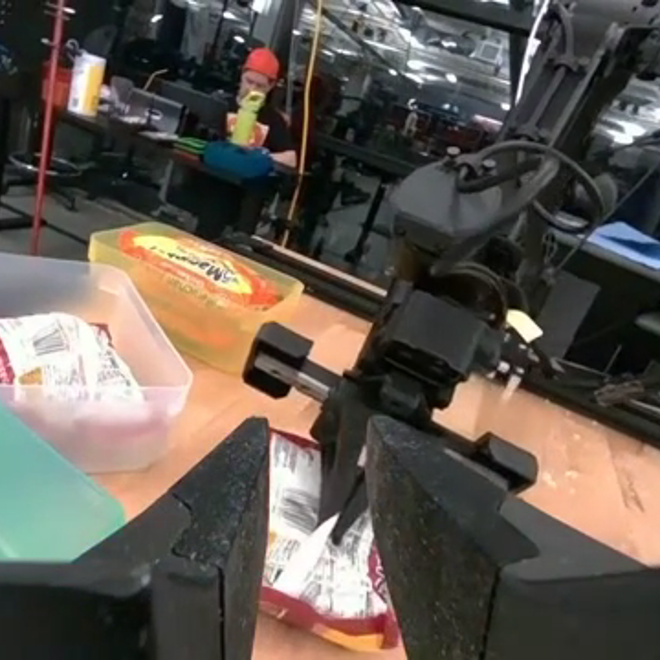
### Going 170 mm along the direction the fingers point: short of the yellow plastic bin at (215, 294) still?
yes

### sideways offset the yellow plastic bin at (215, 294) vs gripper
left 50 mm

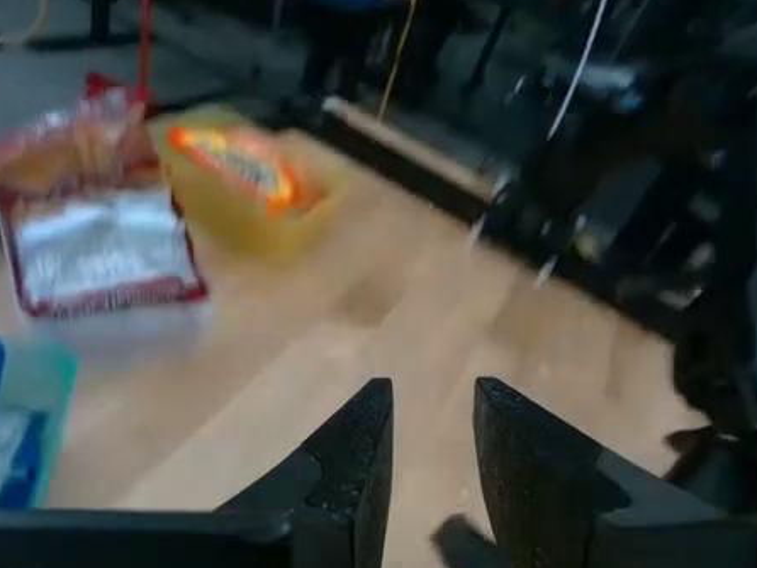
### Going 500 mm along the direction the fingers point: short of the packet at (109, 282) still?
no

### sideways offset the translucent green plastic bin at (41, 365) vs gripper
left 216 mm

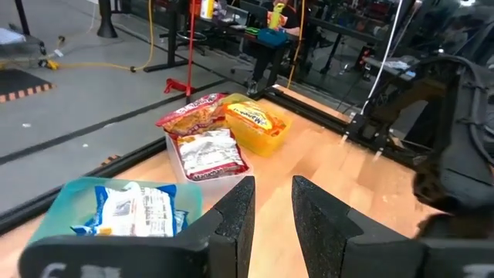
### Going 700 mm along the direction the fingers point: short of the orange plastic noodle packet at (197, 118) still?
no

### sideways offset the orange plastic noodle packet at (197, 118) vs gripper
left 108 mm

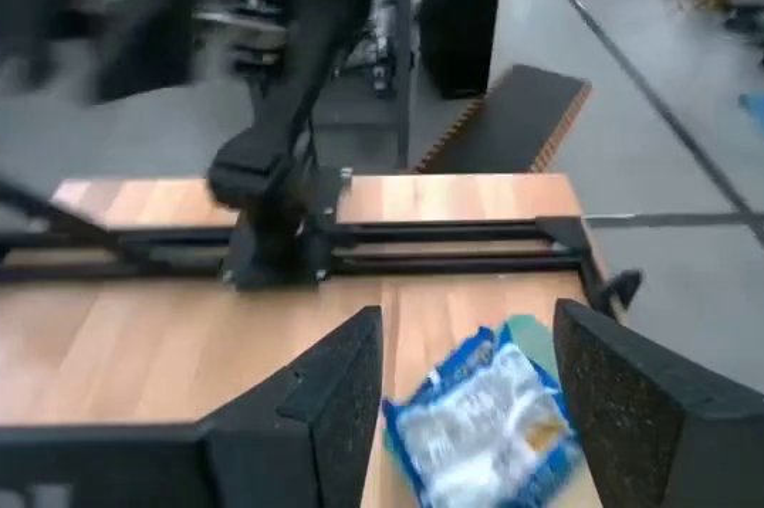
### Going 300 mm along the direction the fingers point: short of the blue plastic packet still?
no

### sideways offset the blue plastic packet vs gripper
right 29 mm

